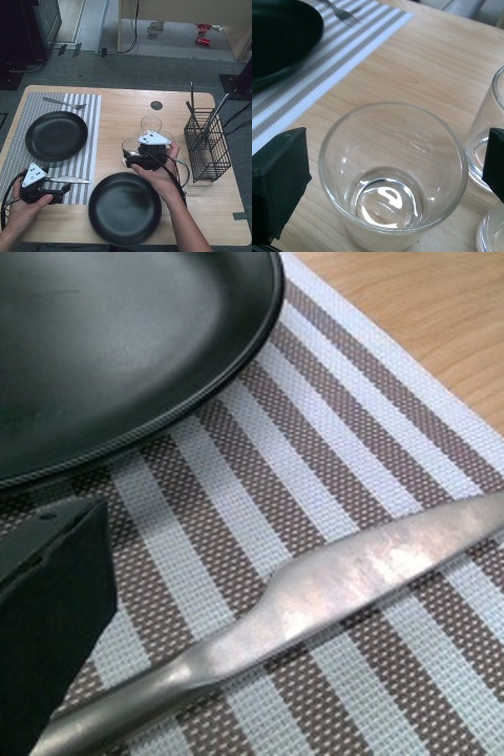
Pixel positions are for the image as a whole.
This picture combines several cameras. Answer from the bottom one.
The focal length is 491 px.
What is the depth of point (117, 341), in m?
0.182
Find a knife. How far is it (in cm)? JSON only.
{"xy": [324, 593], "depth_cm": 12.7}
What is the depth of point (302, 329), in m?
0.209
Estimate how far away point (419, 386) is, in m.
0.193
